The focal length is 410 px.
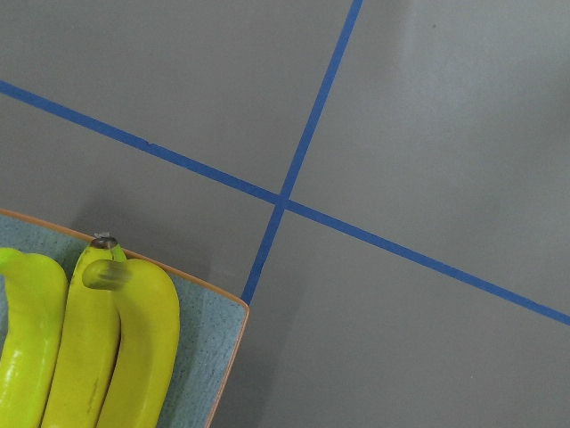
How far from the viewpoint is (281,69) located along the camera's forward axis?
41.3 cm

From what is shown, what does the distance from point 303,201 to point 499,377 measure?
11.08 inches

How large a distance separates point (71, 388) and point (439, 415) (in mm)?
342

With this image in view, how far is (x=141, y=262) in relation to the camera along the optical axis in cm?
27.4

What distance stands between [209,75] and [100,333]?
24.9 cm

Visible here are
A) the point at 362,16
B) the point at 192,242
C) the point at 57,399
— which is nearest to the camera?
the point at 57,399

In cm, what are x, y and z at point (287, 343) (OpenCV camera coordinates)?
(0.2, 12.1, 39.1)

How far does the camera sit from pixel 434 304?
42.8cm

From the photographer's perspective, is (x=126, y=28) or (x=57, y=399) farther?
(x=126, y=28)

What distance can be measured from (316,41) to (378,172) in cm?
14.9

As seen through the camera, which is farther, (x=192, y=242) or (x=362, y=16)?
(x=362, y=16)

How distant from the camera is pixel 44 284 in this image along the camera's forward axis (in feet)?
0.890

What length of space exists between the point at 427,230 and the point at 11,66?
1.384 ft

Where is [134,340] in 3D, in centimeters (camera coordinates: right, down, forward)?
(-10.5, 8.7, 28.8)

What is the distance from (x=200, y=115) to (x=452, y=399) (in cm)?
38.0

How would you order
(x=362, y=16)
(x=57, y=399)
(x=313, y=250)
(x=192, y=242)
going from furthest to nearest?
(x=362, y=16)
(x=313, y=250)
(x=192, y=242)
(x=57, y=399)

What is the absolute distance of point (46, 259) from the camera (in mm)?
278

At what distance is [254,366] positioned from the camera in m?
0.382

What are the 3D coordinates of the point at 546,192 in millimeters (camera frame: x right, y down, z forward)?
(299, -27, 471)

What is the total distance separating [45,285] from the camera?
272 mm

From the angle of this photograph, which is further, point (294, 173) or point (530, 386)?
point (530, 386)

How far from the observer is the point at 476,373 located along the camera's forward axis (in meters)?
0.431

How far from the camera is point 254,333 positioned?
38.4cm
